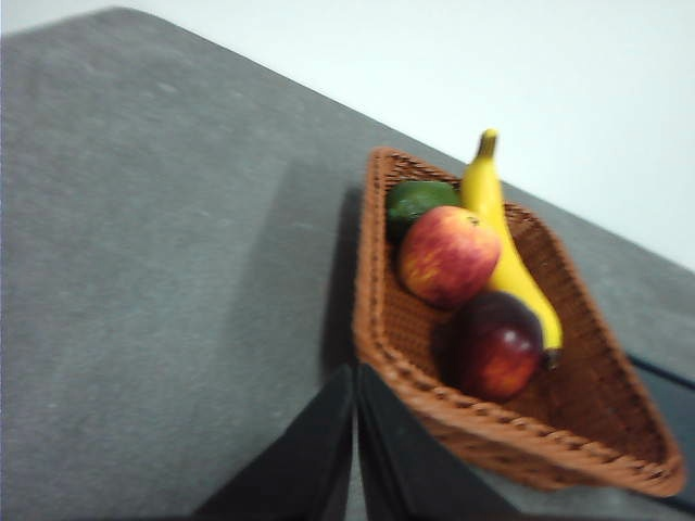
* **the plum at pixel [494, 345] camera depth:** 28 cm
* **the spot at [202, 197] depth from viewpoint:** 37 cm
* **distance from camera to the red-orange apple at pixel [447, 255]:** 34 cm
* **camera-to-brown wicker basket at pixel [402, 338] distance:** 33 cm
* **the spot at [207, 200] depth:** 37 cm
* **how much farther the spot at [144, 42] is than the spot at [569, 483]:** 28 cm
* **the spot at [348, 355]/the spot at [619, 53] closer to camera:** the spot at [348, 355]
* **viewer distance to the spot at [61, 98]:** 39 cm
